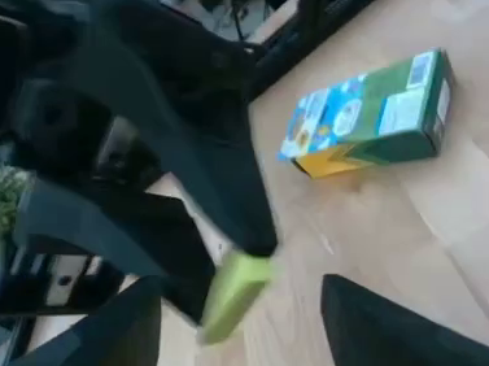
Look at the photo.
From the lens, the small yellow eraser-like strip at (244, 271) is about 10 cm away.
